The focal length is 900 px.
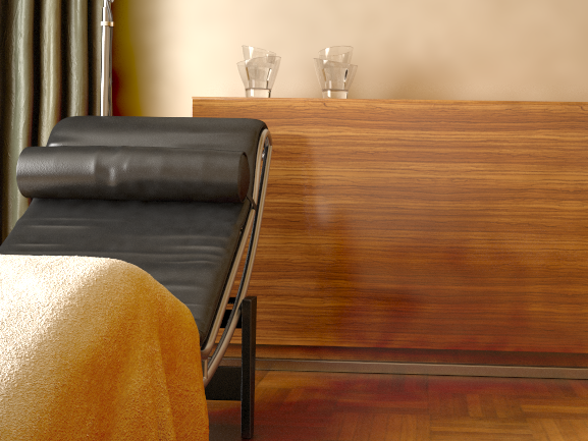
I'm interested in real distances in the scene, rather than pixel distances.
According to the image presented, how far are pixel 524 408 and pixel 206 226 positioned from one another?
1.04 metres

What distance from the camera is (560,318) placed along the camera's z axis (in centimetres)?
286

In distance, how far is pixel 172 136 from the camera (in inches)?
95.0

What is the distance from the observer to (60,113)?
10.4 feet

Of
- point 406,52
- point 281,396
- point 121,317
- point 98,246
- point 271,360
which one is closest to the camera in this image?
point 121,317

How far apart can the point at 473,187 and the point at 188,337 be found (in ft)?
4.95

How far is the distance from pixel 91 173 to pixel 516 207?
1355 mm

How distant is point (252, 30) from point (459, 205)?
1096 millimetres

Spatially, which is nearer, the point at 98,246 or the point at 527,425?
the point at 98,246

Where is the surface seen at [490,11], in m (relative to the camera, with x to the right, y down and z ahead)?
(0.73, -0.78, 3.27)

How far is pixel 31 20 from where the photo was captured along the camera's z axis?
3.10 meters

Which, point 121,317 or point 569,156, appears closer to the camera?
point 121,317

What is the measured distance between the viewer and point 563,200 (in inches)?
112

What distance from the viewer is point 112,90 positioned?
138 inches

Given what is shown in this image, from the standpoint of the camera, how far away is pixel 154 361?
4.58 ft

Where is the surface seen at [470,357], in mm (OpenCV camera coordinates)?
(577, 450, 2933)

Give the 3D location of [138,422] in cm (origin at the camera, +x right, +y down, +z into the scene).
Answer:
(-22, 28, 130)

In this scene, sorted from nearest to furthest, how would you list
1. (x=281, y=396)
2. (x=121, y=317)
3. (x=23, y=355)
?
(x=23, y=355) < (x=121, y=317) < (x=281, y=396)

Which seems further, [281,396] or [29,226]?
[281,396]

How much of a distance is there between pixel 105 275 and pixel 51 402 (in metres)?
0.27

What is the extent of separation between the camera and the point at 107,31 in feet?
9.04

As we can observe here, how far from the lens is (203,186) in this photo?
223 cm

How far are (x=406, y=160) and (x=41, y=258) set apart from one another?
5.68 ft
